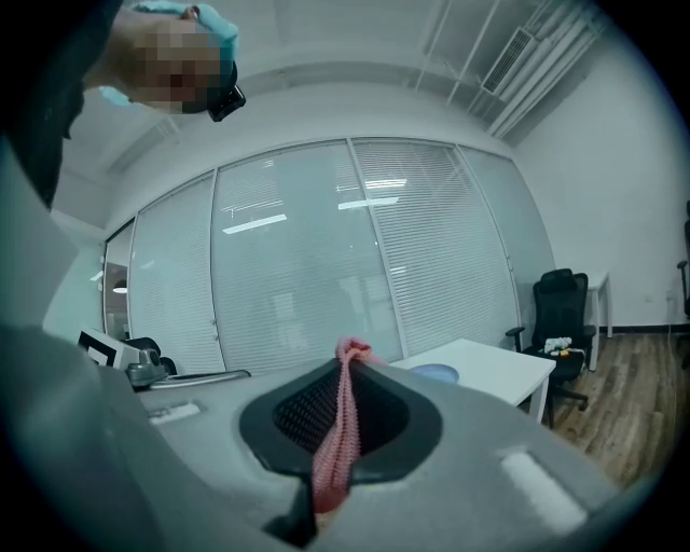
<question>Give me the depth of point (480,347). I need it in meters. Tell me briefly.</question>
<answer>Roughly 0.654 m.</answer>
<question>Give me the depth of point (424,281). I need it in meters. Tell me briefly.</question>
<answer>Roughly 0.949 m.</answer>
<question>Give me the depth of point (449,189). I need it in meters. Tell me briefly.</question>
<answer>Roughly 1.100 m.</answer>
<question>Give me the depth of point (212,312). I need it in meters. Tell me briefly.</question>
<answer>Roughly 0.801 m.</answer>
<question>Give me the depth of point (265,137). I need it in meters. Tell me briefly.</question>
<answer>Roughly 1.038 m.</answer>
<question>Give me the depth of point (220,143). I need it in meters. Tell me briefly.</question>
<answer>Roughly 1.020 m.</answer>
<question>Estimate the camera's range to point (301,341). I need it in meters. Tell me briefly.</question>
<answer>0.845 m, roughly.</answer>
